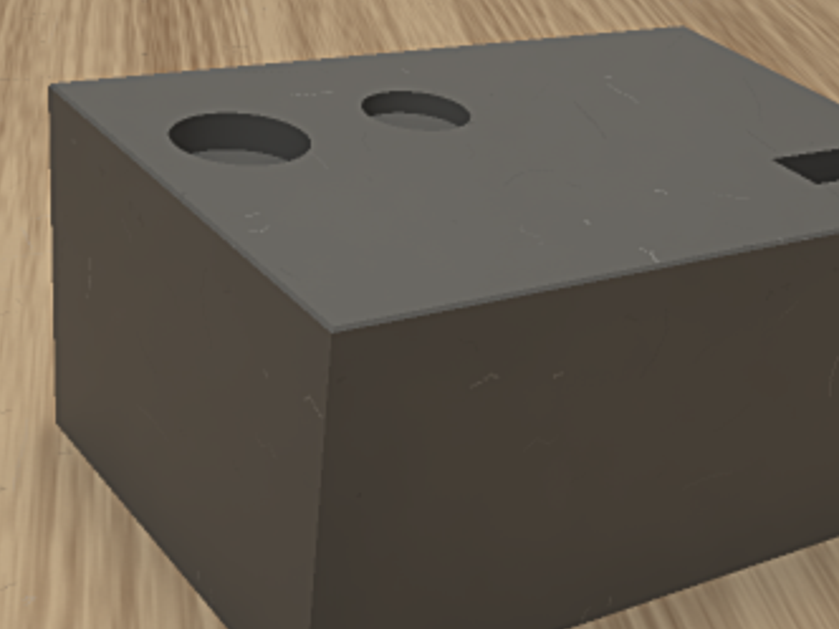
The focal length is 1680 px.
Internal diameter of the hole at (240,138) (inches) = 0.8
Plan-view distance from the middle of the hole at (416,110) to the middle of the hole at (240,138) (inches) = 1.2
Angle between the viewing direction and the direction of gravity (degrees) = 63
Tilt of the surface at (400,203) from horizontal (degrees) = 0
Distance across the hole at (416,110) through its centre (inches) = 0.7
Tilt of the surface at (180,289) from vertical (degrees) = 0
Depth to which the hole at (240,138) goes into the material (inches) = 0.2
